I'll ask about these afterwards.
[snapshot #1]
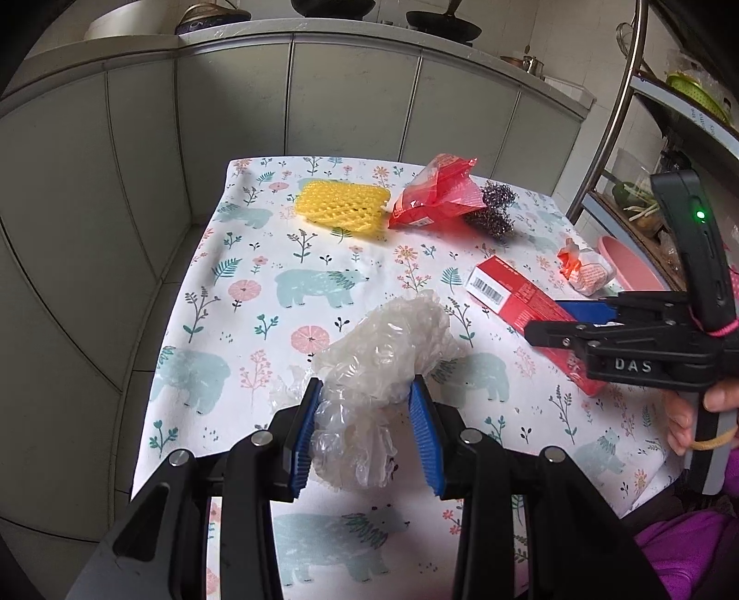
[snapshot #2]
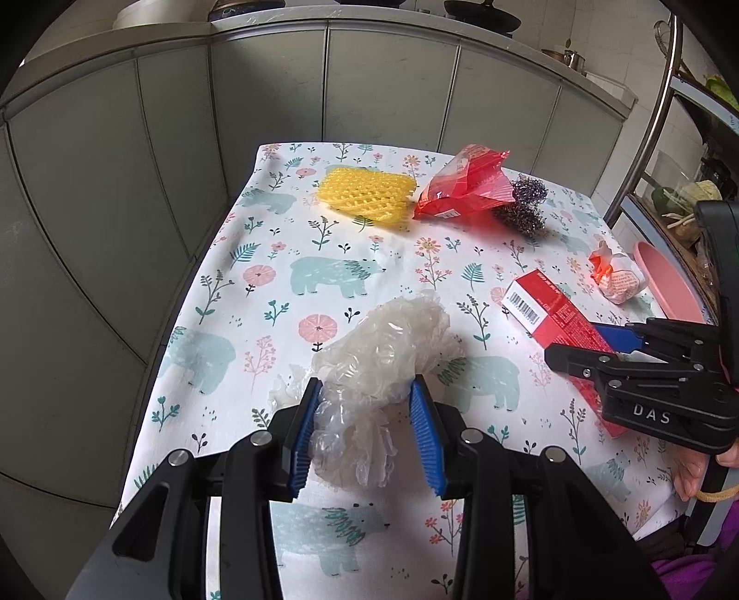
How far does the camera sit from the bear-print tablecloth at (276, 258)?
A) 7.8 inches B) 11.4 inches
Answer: A
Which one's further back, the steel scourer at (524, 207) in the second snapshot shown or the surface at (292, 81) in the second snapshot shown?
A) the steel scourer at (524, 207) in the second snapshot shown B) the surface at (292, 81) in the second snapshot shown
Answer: B
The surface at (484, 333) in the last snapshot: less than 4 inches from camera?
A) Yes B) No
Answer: B
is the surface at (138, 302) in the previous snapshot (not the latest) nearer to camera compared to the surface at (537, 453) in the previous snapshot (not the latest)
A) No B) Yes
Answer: A
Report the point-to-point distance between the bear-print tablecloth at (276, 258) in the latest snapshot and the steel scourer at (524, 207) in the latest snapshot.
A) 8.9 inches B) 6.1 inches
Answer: A
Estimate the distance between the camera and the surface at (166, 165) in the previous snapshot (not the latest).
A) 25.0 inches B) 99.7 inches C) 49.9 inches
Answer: A
